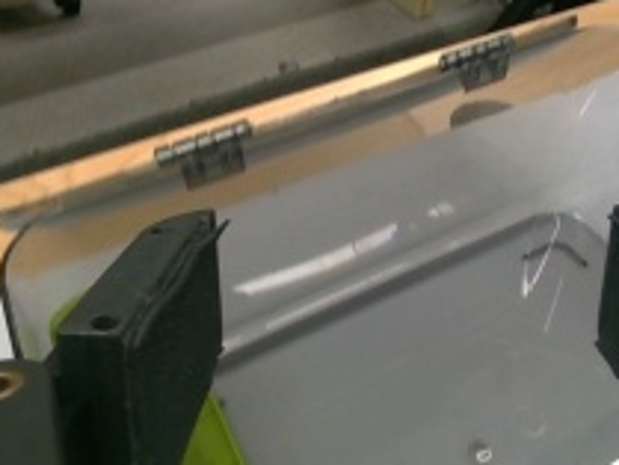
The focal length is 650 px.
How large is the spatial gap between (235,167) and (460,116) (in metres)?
0.09

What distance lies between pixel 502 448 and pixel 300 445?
0.236 feet

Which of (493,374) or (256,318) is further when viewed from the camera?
(256,318)

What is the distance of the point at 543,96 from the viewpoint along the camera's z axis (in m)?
0.25

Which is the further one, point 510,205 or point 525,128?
point 510,205

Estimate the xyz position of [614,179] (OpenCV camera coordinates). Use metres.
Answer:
(0.133, -0.023, 0.271)

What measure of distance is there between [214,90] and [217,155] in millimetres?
1333

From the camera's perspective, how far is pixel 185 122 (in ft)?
4.62

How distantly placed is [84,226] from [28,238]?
0.65 inches

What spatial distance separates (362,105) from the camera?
0.21 m

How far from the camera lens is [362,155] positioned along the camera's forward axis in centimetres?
22.9

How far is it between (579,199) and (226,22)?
60.38 inches

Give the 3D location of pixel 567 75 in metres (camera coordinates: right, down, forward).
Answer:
(0.104, -0.063, 0.250)

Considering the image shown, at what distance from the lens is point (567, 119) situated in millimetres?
273

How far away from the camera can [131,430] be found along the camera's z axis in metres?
0.07

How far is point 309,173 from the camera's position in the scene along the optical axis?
8.69 inches

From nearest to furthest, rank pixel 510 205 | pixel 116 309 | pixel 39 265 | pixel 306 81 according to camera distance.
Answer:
1. pixel 116 309
2. pixel 39 265
3. pixel 510 205
4. pixel 306 81

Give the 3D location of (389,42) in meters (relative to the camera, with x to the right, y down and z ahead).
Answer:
(0.200, -0.471, 1.573)

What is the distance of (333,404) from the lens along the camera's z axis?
24.4cm

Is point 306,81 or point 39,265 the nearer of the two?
point 39,265

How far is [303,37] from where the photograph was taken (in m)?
1.62

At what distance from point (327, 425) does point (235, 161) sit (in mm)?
104

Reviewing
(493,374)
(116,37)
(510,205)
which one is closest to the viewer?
(493,374)
